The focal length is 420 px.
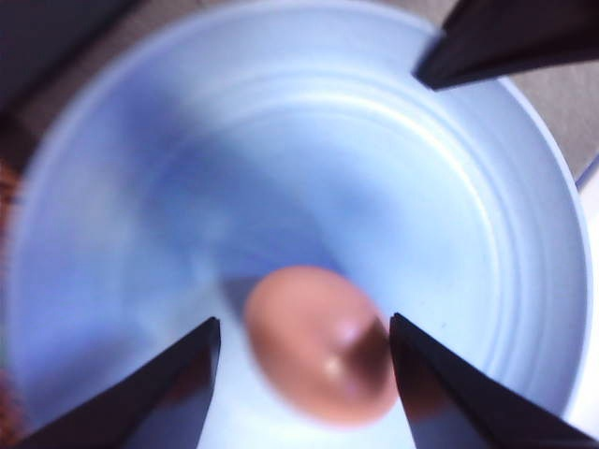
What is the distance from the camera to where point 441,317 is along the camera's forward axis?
0.186 metres

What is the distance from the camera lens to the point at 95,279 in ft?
0.498

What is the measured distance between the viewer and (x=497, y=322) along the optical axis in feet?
0.610

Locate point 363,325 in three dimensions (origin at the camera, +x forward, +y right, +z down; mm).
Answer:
(125, 15, 30)

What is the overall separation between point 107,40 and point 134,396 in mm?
225

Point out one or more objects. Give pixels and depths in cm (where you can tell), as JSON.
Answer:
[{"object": "egg", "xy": [323, 346], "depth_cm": 12.0}, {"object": "plate", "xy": [281, 159]}]

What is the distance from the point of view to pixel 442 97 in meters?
0.185

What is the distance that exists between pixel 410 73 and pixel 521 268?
0.318 ft

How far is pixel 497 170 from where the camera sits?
0.613ft

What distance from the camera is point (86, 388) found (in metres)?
0.148

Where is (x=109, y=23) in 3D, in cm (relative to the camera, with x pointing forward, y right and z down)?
(24.2, -11.5, -11.3)

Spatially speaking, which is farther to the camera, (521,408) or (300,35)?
(300,35)

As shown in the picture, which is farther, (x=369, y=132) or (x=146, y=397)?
(x=369, y=132)

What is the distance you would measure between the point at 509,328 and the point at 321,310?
0.103 meters

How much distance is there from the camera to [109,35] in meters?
0.242

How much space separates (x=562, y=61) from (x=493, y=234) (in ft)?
0.286

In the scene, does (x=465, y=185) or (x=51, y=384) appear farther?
(x=465, y=185)

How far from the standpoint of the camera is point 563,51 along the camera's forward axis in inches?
4.60
